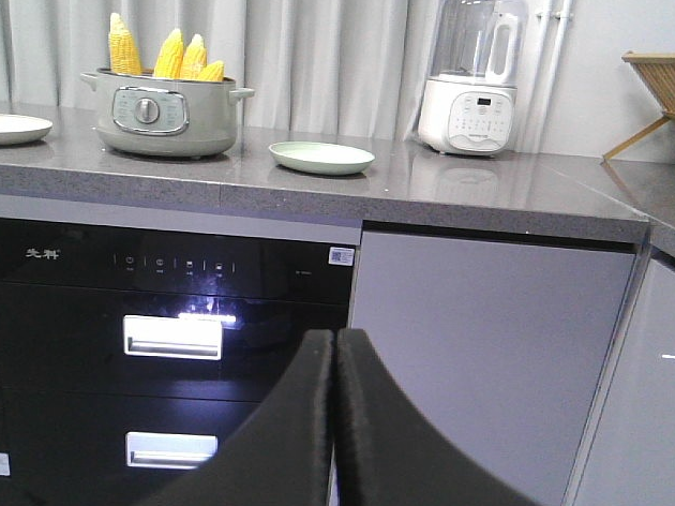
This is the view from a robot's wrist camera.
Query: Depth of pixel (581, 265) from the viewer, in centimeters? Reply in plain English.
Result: Relative to the camera, pixel (581, 265) sits at a depth of 88.3 cm.
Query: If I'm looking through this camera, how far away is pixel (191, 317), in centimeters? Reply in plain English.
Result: From the lens, pixel (191, 317) is about 90.6 cm away.
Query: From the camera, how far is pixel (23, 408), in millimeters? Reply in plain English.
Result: Relative to the camera, pixel (23, 408) sits at a depth of 958 mm.
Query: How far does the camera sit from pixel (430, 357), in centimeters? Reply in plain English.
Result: Looking through the camera, pixel (430, 357) is about 94.1 cm away.
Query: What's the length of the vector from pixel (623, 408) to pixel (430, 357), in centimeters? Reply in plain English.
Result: In the real scene, pixel (623, 408) and pixel (430, 357) are separated by 32.7 cm, point to point.
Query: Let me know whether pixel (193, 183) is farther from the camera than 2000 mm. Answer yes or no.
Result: No
